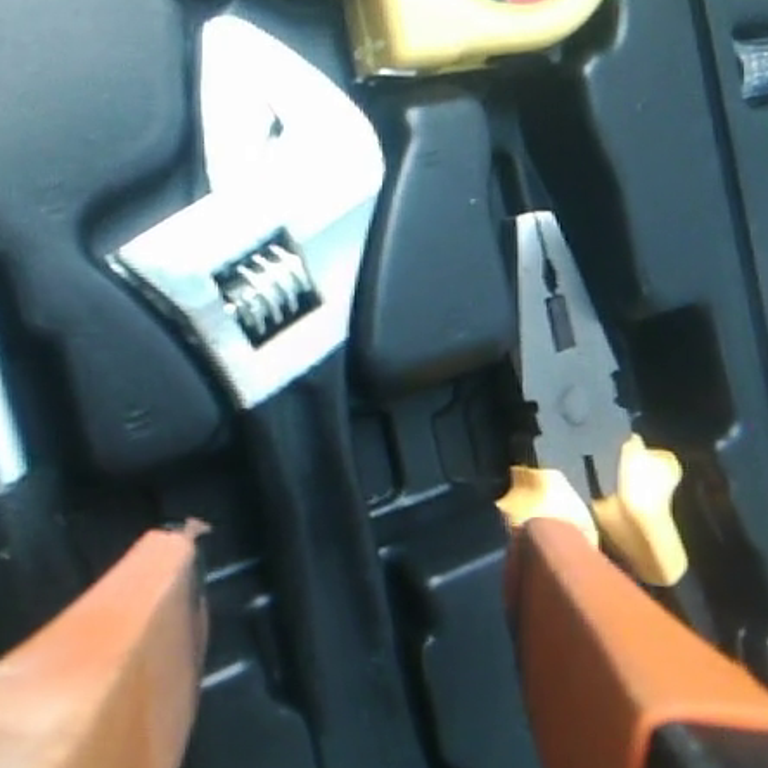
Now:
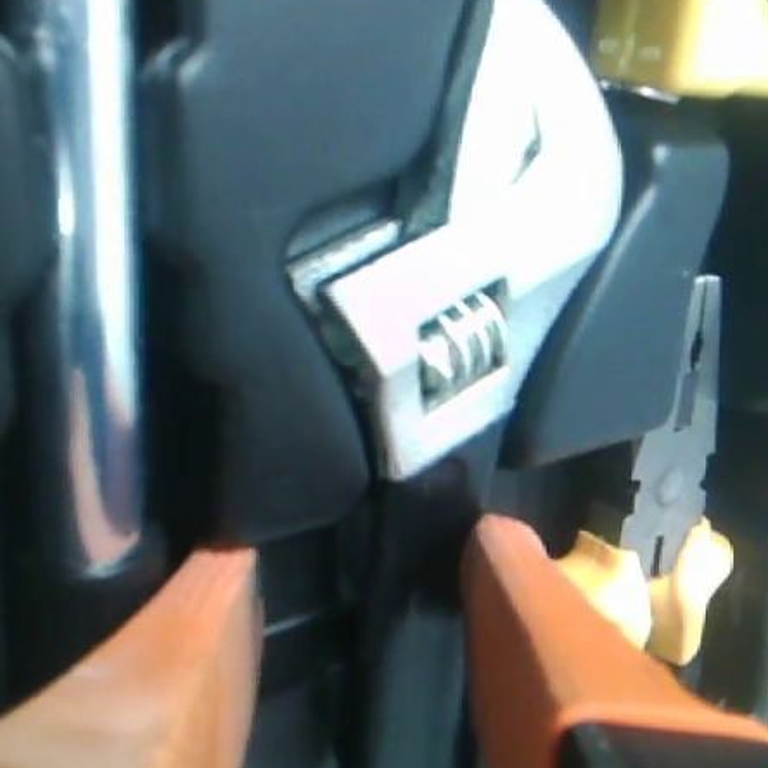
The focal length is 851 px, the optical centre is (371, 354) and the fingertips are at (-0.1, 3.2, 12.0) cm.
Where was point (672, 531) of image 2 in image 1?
[600, 450]
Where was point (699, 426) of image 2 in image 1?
[588, 346]
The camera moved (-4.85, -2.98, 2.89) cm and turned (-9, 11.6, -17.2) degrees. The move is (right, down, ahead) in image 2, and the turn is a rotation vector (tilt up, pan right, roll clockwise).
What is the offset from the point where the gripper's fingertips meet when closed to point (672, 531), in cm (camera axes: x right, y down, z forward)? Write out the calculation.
Match in image 1: (600, 450)
Lens distortion: small
Corrected for the turn = (600, 450) rotated by (9, -11.6, 17.2) degrees = (406, 352)
Shift in x = 406 - 672 = -266 px
Pixels from centre = 406 - 371 = 35 px
Depth = (focal length · move right - pixels from centre · move ahead) / shift = (851 · (-4.85) - 35 · 2.89) / (-266) = (-4127.35 - 101.15) / (-266) = -4228.5 / (-266) = 15.9 cm
Right of the camera = (x - centre x) · depth / focal length = (672 - 371) · 15.9 / 851 = 5.6 cm
Down from the camera = (y - centre y) · depth / focal length = (531 - 354) · 15.9 / 851 = 3.3 cm
Offset = (right, down, depth) - fingertips = (5.6, 3.3, 15.9) - (-0.1, 3.2, 12.0) = (5.7, 0.1, 3.9) cm
If I closed now, would that point be between the fingertips? no
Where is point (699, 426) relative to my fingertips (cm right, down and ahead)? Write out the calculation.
Match in image 1: (588, 346)
Lens distortion: small
Corrected for the turn = (588, 346) rotated by (9, -11.6, 17.2) degrees = (427, 253)
Shift in x = 427 - 699 = -272 px
Pixels from centre = 427 - 371 = 56 px
Depth = (focal length · move right - pixels from centre · move ahead) / shift = (851 · (-4.85) - 56 · 2.89) / (-272) = (-4127.35 - 161.84) / (-272) = -4289.19 / (-272) = 15.8 cm
Right of the camera = (x - centre x) · depth / focal length = (699 - 371) · 15.8 / 851 = 6.1 cm
Down from the camera = (y - centre y) · depth / focal length = (426 - 354) · 15.8 / 851 = 1.3 cm
Offset = (right, down, depth) - fingertips = (6.1, 1.3, 15.8) - (-0.1, 3.2, 12.0) = (6.2, -1.9, 3.8) cm
If I closed now, would that point be between the fingertips? no
